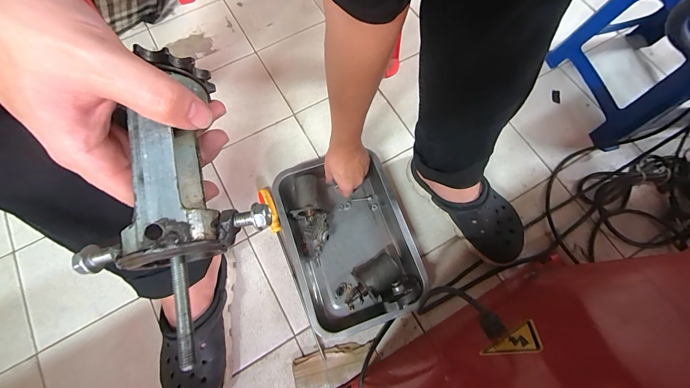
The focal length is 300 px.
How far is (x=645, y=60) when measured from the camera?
0.72 m

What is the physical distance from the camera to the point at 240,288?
541mm

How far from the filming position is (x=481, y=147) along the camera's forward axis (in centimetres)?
41.1

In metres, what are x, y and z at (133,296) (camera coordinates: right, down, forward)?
(-0.383, 0.185, 0.537)

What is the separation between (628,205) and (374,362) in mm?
613

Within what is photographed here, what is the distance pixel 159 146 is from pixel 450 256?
53.5 cm

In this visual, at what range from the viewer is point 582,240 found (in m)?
0.58

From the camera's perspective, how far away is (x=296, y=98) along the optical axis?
0.68 metres

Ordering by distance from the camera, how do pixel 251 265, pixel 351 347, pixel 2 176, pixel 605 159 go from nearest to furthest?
pixel 2 176 < pixel 351 347 < pixel 251 265 < pixel 605 159

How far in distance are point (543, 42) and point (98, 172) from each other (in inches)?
15.24

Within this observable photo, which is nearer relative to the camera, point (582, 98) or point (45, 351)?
point (45, 351)

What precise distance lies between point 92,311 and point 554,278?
2.748 feet

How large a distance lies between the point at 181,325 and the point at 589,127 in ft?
2.73

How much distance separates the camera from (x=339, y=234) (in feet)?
1.90

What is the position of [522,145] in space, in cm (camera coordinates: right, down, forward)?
(38.5, -10.5, 64.5)

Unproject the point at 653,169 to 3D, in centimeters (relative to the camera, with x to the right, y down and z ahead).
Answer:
(65.1, -5.2, 62.6)

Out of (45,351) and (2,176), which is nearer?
(2,176)

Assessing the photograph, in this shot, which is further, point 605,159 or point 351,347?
point 605,159

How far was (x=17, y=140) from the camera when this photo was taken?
23.8 cm

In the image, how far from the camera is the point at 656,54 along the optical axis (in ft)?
2.38

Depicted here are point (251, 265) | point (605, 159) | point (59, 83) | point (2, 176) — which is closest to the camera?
point (59, 83)

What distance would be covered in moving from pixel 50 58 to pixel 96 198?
0.730 ft

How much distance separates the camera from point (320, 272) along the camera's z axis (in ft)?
1.81
